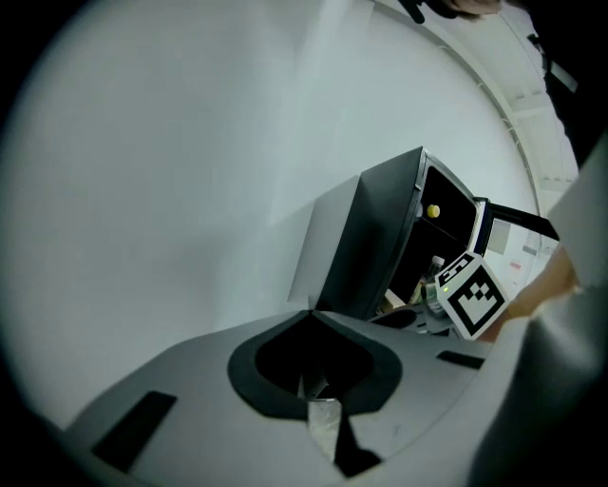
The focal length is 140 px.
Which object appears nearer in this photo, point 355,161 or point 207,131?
point 207,131

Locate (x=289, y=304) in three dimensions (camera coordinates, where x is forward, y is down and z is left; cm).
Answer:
(64.0, 29.9, 8.2)

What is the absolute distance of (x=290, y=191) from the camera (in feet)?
1.769

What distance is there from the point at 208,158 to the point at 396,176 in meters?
0.650

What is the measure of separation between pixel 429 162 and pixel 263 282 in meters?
0.715

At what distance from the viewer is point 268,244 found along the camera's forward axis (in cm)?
56.8

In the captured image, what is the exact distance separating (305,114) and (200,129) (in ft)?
1.384

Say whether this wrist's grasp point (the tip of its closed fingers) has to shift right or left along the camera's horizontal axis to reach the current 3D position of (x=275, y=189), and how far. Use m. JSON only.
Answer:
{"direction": "left", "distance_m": 0.130}

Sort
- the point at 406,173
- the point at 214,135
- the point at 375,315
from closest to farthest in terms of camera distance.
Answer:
the point at 406,173
the point at 375,315
the point at 214,135

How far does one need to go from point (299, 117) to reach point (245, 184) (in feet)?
1.135

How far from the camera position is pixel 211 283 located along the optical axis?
546 millimetres

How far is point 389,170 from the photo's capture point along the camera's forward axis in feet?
1.297

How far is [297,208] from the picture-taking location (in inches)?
21.95

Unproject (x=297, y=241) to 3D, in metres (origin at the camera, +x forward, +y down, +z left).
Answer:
(0.584, -0.002, 0.036)

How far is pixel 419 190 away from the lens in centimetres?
28.8

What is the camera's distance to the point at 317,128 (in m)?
0.491

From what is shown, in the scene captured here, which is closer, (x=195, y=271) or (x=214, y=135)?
(x=214, y=135)

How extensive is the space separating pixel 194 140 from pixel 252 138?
0.783ft

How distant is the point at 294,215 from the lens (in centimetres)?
56.1

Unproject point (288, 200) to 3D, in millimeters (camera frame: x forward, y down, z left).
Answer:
(546, -162, 71)

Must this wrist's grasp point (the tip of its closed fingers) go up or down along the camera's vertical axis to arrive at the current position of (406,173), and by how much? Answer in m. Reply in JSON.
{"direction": "up", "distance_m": 0.233}

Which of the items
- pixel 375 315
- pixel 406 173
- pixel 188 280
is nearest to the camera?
pixel 406 173

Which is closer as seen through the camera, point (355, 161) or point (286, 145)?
point (286, 145)

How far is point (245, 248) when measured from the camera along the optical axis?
0.541m

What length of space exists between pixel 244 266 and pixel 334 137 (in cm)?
65.2

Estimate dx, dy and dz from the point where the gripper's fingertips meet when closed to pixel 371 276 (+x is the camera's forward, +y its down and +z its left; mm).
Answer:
(269, 45, -177)

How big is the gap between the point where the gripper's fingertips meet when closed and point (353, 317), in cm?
37.4
